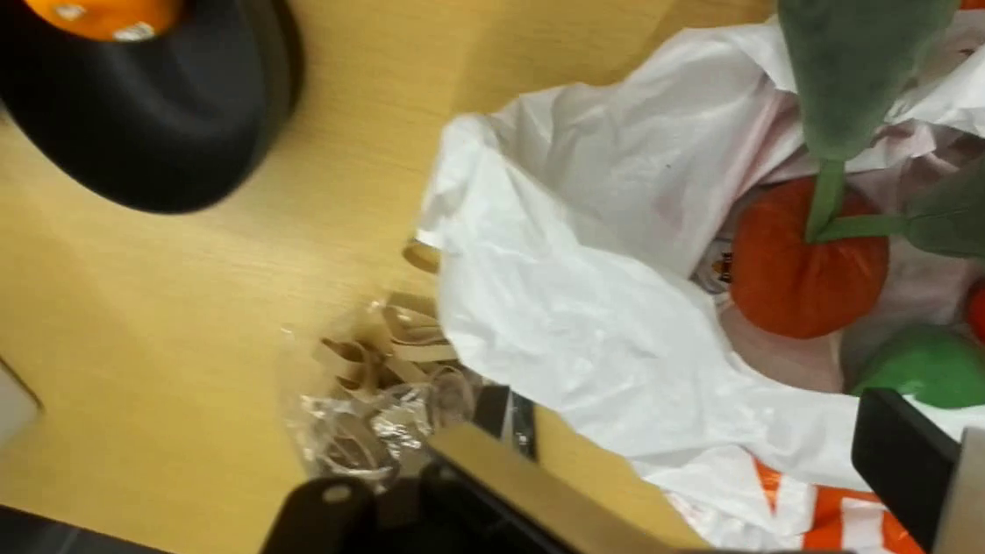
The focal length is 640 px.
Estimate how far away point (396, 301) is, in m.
0.454
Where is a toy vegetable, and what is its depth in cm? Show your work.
Position in the image: (806, 263)
Endpoints: (740, 214), (862, 316)
Apparent size = sqrt((862 - 740)^2 + (316 - 214)^2) = 159 px
Physical size ≈ 8.3 cm
Depth = focal length * physical size / apparent size = 640 * 8.3 / 159 = 33.4 cm
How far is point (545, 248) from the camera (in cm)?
28.8
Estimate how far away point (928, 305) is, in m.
0.367
